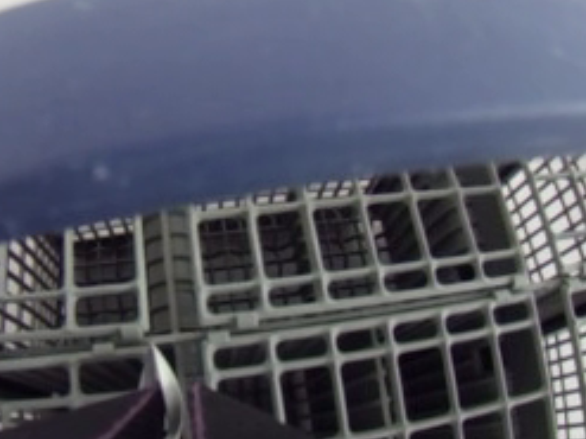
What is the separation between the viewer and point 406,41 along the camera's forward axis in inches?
1.35

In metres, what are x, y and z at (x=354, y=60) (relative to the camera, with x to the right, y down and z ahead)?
(0.004, -0.010, 0.033)

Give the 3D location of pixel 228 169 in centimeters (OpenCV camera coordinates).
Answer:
(-0.4, -0.3, 3.4)

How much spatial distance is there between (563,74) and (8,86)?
39 millimetres

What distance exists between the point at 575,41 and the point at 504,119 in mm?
11

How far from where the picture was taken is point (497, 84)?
0.112 feet

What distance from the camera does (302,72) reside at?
0.108 feet

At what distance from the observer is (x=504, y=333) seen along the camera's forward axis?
0.433 ft

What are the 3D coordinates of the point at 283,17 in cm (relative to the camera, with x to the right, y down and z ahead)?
(0.0, -1.3, 3.4)

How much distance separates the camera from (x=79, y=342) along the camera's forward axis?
0.383 feet

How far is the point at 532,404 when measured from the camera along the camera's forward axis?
13.2 centimetres

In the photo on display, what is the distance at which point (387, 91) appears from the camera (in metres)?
0.03

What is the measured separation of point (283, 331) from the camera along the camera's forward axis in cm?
12.3

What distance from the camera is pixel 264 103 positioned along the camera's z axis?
0.03 m

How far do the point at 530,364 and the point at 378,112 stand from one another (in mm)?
126
